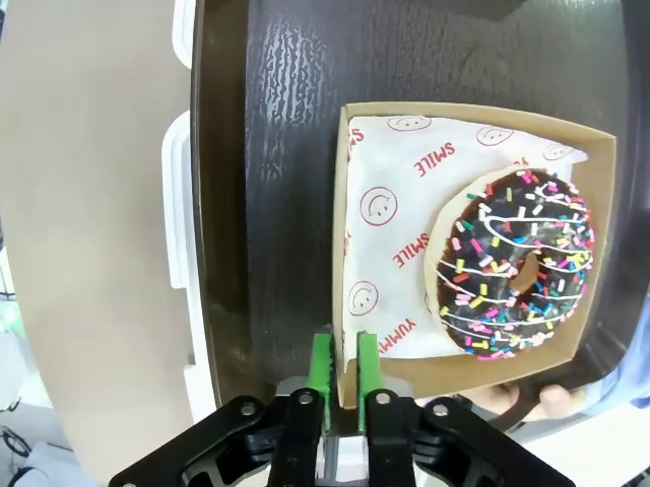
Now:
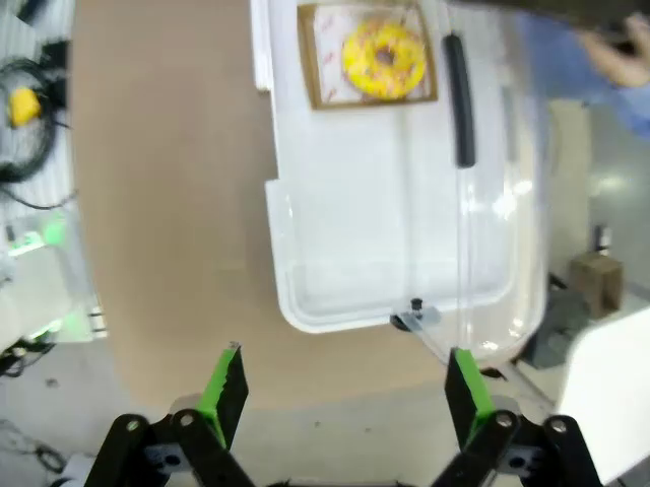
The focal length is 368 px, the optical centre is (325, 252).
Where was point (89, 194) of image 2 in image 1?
[36, 335]
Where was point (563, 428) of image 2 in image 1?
on the gripper
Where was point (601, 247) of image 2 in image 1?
hidden
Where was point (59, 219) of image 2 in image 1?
[16, 307]
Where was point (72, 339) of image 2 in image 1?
[36, 403]
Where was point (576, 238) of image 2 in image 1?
hidden
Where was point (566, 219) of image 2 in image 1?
hidden
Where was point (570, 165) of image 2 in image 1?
hidden
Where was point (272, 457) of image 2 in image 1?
hidden
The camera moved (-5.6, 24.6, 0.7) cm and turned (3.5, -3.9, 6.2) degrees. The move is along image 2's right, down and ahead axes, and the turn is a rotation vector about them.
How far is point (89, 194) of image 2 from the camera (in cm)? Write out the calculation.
Same point in image 1: (36, 335)
Lens distortion: too large to triangulate
Depth by eye ≈ 38.3 cm
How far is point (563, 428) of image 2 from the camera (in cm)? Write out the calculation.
Same point in image 1: it moves with the camera, so can't triangulate
Depth by eye ≈ 7.8 cm
